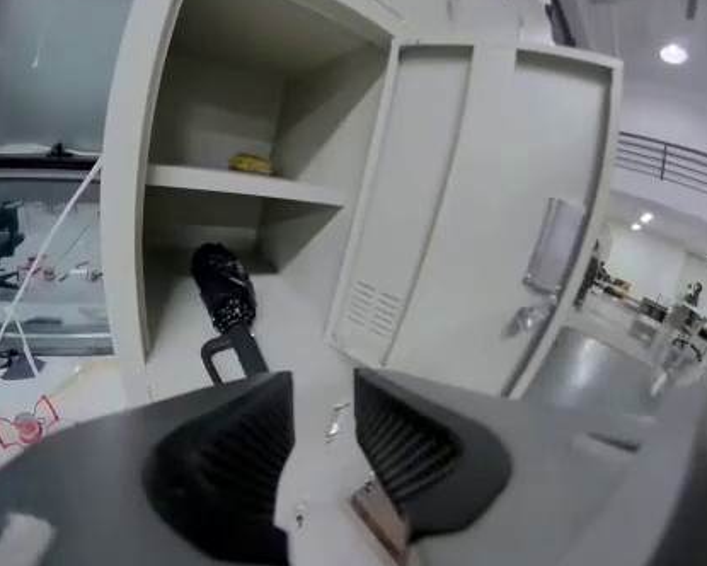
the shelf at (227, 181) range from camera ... 249 mm
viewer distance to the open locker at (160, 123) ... 389 mm
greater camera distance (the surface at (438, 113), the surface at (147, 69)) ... The surface at (438, 113)
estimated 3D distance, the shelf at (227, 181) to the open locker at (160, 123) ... 375 mm
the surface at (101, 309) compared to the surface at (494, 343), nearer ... The surface at (494, 343)
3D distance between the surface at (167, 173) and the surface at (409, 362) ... 359 mm
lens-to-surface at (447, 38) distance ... 210 mm
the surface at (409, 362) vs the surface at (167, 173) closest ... The surface at (167, 173)
